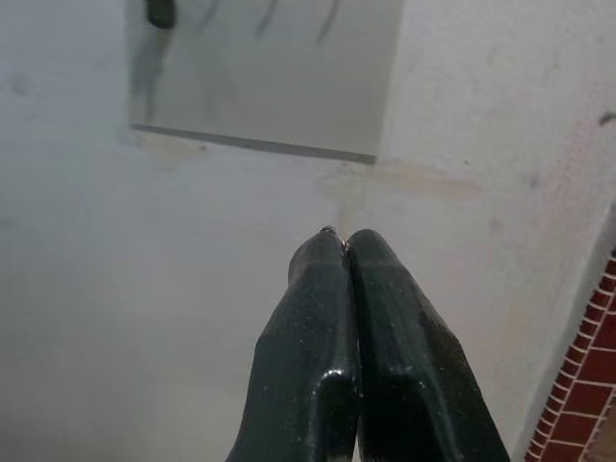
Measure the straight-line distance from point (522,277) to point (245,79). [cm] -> Approximately 39.4 cm.
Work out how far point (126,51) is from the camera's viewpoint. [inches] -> Approximately 17.8 in.
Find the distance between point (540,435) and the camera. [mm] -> Approximately 525 mm.
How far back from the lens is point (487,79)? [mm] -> Approximately 405 mm.
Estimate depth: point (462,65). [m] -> Approximately 0.404 m.
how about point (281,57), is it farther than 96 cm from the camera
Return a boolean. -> False
